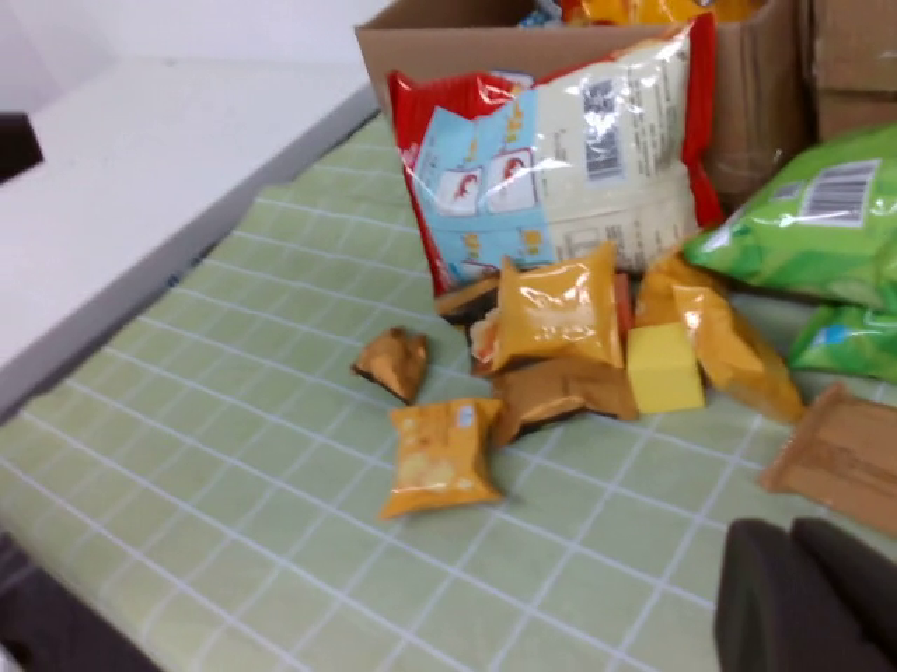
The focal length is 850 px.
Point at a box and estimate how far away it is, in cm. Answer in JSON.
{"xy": [422, 38], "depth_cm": 56.3}
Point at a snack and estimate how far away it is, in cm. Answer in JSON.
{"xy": [440, 462], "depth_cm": 45.1}
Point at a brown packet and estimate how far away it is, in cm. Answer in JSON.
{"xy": [390, 360], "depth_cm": 52.4}
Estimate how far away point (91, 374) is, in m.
0.650
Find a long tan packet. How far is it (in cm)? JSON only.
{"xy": [543, 392], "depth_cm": 47.7}
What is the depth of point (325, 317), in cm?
61.3
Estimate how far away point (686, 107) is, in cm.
47.3
